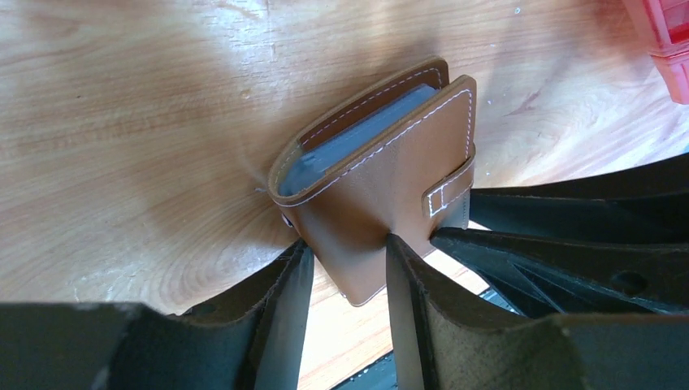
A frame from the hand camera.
Please report the distance between the fingertips and the card holder at pixel column 371, row 176. Roughly is fine.
=> 45 millimetres
